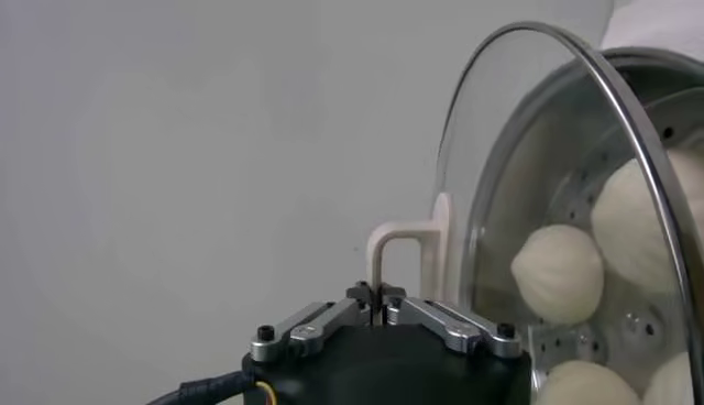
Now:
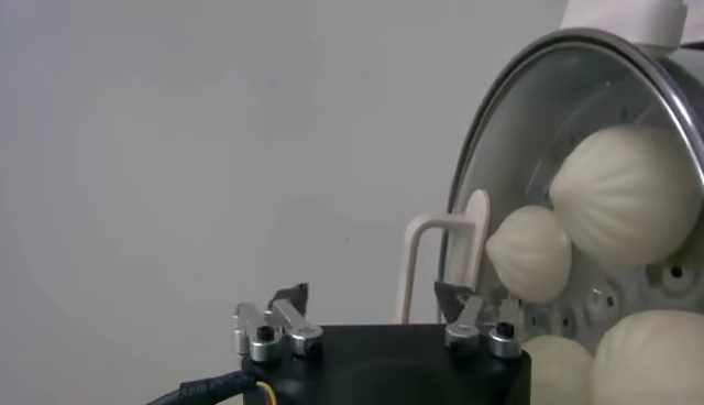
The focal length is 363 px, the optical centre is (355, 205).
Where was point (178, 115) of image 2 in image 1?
[189, 119]
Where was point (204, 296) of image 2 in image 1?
[209, 304]
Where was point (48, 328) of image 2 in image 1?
[48, 333]
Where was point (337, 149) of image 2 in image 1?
[349, 157]
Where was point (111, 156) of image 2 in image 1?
[118, 160]
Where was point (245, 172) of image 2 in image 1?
[256, 178]
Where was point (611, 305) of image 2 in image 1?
[650, 333]
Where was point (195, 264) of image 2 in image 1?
[201, 271]
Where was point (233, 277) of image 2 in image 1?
[240, 285]
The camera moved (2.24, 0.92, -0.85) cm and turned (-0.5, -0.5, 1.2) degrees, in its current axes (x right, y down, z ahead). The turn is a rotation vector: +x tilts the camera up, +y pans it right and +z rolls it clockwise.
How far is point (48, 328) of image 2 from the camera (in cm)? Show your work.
Same point in image 1: (48, 333)
Lens distortion: small
With the camera's turn undone = (48, 333) rotated by (0.5, 0.5, -1.2) degrees = (57, 335)
Parallax in x = 57 - 48 = 9 px, too small to triangulate
Depth by eye ≈ 60.4 cm
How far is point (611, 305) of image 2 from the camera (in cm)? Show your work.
Same point in image 1: (650, 333)
Lens distortion: small
With the camera's turn undone = (650, 333) rotated by (0.5, 0.5, -1.2) degrees = (657, 324)
Parallax in x = 657 - 611 = 46 px
Pixels from centre = 657 - 355 = 302 px
Depth = (focal length × move right - pixels from centre × move ahead) / parallax = (363 × 2.24 - 302 × (-0.85)) / 46 = (813.12 - (-256.7)) / 46 = 1069.82 / 46 = 23.3 cm
